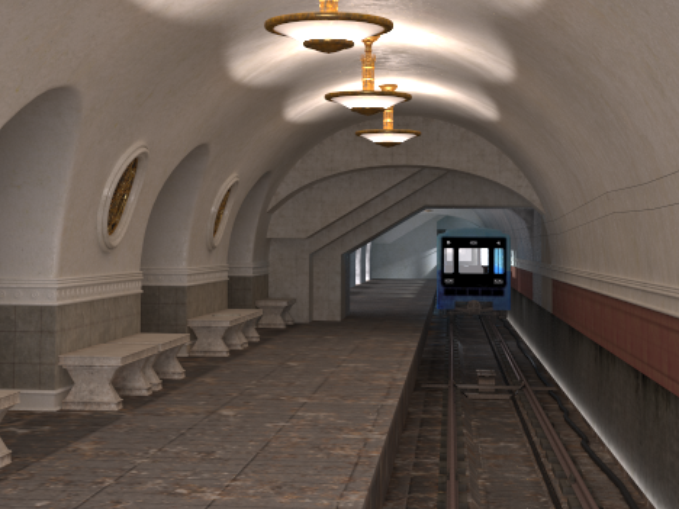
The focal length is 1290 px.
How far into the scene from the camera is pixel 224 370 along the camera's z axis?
632 inches

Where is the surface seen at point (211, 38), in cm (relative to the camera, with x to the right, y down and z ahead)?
(-127, -213, 1255)

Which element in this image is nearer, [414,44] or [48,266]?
[48,266]

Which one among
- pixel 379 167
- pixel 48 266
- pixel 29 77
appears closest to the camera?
pixel 29 77

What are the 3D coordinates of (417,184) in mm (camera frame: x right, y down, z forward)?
(1556, -1406, 25884)

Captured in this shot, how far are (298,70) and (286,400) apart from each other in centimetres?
509

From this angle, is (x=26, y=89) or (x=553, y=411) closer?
(x=26, y=89)

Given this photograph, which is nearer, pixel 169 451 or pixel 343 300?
pixel 169 451

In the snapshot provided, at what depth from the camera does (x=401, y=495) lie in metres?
13.6

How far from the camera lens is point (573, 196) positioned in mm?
18064

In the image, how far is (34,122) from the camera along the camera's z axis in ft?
37.3

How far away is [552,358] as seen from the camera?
26309 mm

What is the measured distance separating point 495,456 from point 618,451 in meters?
1.70

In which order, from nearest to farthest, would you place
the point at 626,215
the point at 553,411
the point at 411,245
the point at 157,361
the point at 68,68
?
the point at 68,68 < the point at 626,215 < the point at 157,361 < the point at 553,411 < the point at 411,245

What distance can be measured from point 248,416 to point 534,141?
27.3 ft

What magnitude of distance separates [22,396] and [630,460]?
6980 millimetres

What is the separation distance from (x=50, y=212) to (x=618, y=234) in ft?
20.9

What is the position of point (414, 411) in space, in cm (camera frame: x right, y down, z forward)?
(116, 244, 2046)

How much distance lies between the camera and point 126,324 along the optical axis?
48.1 feet

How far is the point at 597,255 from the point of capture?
16999 millimetres

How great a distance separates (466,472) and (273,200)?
10.4 meters

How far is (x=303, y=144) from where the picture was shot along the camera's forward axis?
23202mm

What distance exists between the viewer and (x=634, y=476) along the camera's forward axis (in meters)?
14.6
